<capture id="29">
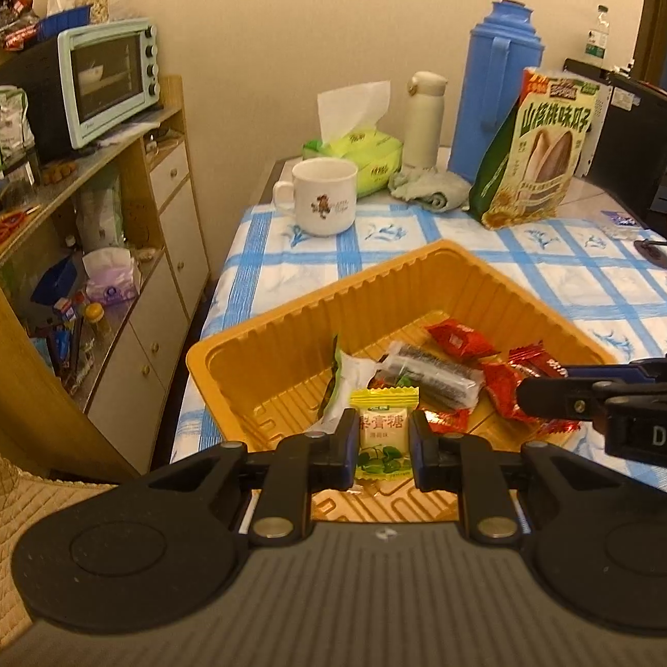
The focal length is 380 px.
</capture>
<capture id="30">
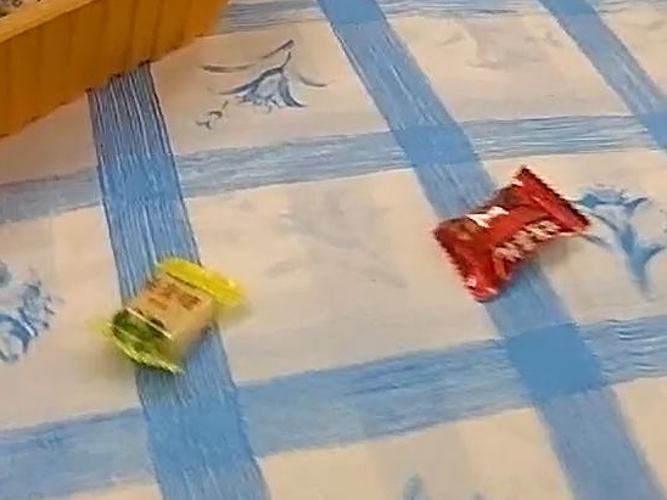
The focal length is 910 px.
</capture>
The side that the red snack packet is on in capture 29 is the right.
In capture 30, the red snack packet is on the right.
